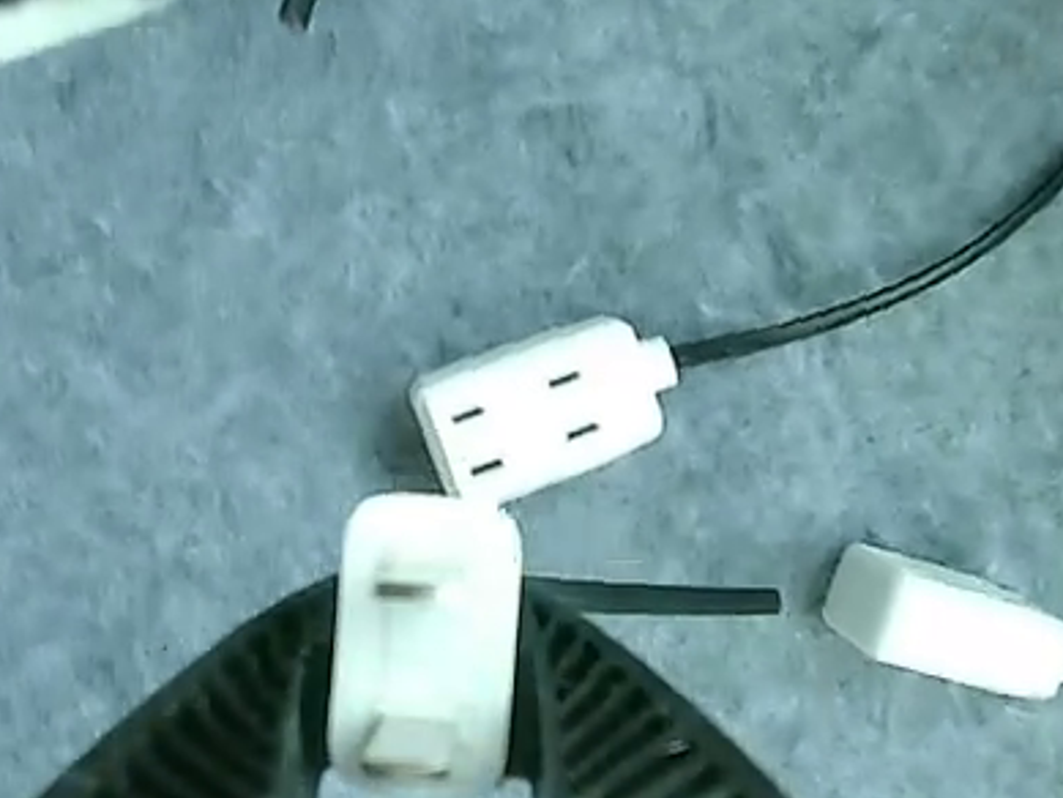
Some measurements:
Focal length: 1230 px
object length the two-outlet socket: 0.059 metres
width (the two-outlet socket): 0.030 metres
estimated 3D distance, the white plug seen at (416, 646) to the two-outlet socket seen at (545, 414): 0.139 metres
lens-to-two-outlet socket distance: 0.255 metres
